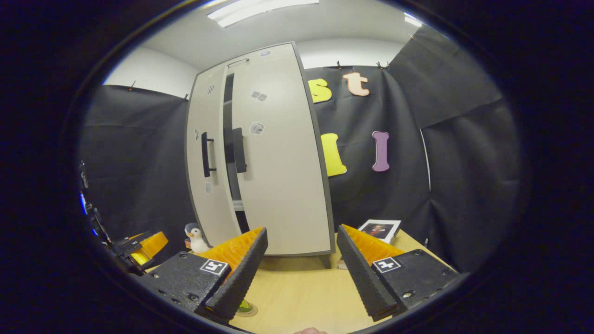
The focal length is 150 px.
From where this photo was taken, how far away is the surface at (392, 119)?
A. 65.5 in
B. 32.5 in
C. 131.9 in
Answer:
B. 32.5 in
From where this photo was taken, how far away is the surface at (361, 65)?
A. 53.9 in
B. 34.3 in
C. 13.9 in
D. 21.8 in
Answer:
B. 34.3 in
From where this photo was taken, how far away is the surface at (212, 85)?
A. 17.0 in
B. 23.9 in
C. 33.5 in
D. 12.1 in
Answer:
A. 17.0 in
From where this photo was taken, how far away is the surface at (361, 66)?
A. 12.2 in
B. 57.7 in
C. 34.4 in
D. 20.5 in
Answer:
C. 34.4 in
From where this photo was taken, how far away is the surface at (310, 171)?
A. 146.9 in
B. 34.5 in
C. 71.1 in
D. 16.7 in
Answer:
D. 16.7 in
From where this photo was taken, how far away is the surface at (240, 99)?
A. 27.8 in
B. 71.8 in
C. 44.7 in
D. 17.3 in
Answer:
D. 17.3 in
